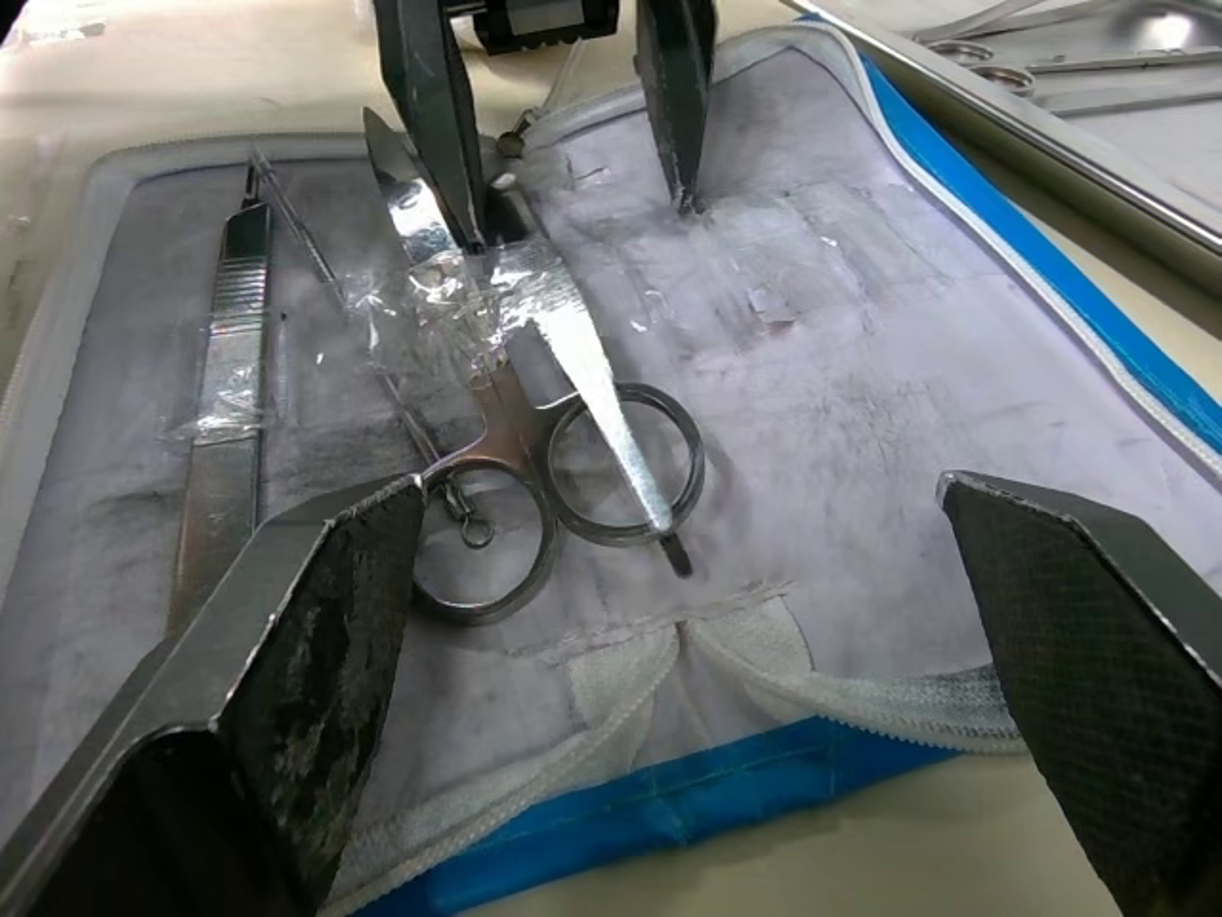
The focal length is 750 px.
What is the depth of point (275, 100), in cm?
19.8
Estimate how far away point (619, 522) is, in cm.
10.4
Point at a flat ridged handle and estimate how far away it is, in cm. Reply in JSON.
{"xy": [226, 409], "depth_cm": 11.2}
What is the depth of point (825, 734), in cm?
8.6
